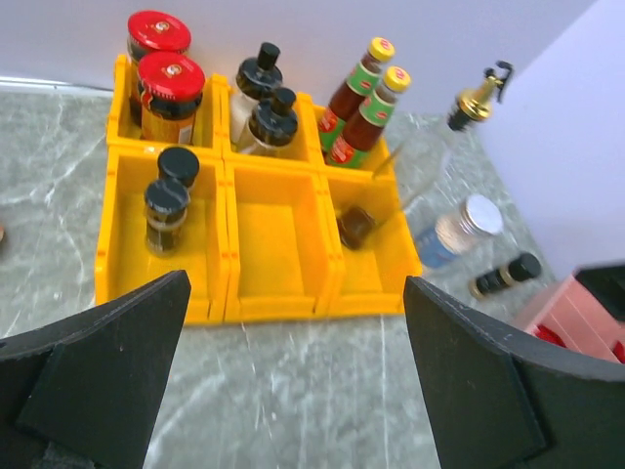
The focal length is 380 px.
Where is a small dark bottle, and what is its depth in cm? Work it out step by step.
Location: (521, 269)
Edge pixels: (472, 293), (538, 260)
Apparent size = sqrt((538 - 472)**2 + (293 - 260)**2) = 74 px
Real size ~ 10.9 cm
Distance = focal length * real size / apparent size = 380 * 10.9 / 74 = 56.0 cm
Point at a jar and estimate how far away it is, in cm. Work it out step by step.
Location: (170, 77)
Edge pixels: (162, 141), (174, 53)
Apparent size = sqrt((174 - 162)**2 + (141 - 53)**2) = 89 px
Real size ~ 9.4 cm
Distance = focal length * real size / apparent size = 380 * 9.4 / 89 = 40.1 cm
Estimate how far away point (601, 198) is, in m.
0.661
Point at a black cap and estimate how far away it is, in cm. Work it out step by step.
Location: (179, 163)
Edge pixels: (158, 157), (197, 172)
Apparent size = sqrt((197 - 158)**2 + (172 - 157)**2) = 42 px
Real size ~ 4.0 cm
Distance = focal length * real size / apparent size = 380 * 4.0 / 42 = 36.2 cm
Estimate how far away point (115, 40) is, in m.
0.472
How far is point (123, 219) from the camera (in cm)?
44.2
